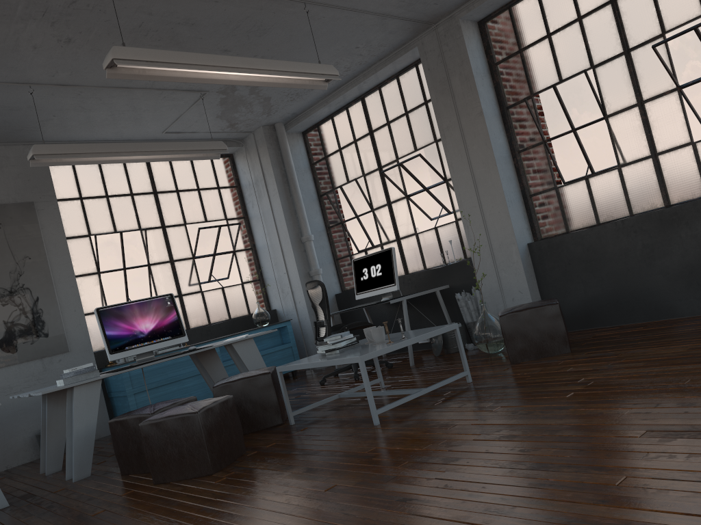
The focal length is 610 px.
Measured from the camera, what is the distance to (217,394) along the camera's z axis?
4.60 m

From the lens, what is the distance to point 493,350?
17.9ft

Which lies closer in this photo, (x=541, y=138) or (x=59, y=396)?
(x=59, y=396)

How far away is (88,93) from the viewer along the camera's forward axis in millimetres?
5687

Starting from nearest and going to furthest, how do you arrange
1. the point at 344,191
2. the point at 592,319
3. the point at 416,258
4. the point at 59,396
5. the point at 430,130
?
1. the point at 59,396
2. the point at 592,319
3. the point at 430,130
4. the point at 416,258
5. the point at 344,191

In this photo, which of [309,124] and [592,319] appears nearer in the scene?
[592,319]

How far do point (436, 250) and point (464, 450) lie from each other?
4.31 meters

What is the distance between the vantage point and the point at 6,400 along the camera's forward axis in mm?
5982

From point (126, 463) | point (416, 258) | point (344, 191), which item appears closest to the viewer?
point (126, 463)

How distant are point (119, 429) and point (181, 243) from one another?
399cm

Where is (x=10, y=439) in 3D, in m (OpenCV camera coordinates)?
(-3.33, 1.58, 5.95)

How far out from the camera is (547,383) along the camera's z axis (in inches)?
149

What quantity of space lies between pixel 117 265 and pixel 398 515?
232 inches

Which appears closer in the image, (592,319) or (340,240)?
(592,319)

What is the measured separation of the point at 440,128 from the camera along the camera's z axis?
20.4ft

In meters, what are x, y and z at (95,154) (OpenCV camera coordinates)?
(-2.26, -1.11, 5.39)

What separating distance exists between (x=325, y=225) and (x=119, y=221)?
104 inches

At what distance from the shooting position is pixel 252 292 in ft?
27.4

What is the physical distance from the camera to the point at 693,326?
175 inches

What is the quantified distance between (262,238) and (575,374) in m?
5.34

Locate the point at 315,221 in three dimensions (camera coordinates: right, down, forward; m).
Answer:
(-0.48, -0.79, 8.21)

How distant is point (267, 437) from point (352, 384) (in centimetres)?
164

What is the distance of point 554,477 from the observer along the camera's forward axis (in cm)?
222
